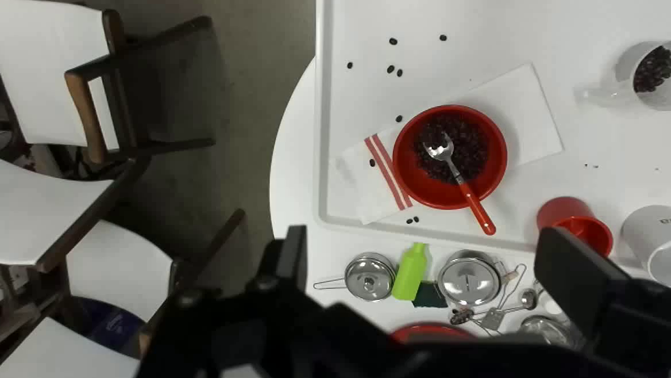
Query: How much distance separates the camera from the spot at x=238, y=226, in feet? Just the number.
Result: 6.1
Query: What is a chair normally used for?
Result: A chair is normally used for sitting on.
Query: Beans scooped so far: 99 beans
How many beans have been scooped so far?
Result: So far, 99 beans have been scooped.
Query: The red-handled spoon at x=474, y=205 — depth, in feet? Just the number.
Result: 2.1
Query: Distance of the spot at x=378, y=42 from the lens, in feet? Just the number.
Result: 2.1
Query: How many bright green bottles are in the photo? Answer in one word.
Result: One
Query: Length of the straight line joining the spot at x=378, y=42 and the red-handled spoon at x=474, y=205, in feet? Just the number.
Result: 0.9
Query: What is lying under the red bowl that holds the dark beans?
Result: A white cloth with red stripes is under the red bowl.
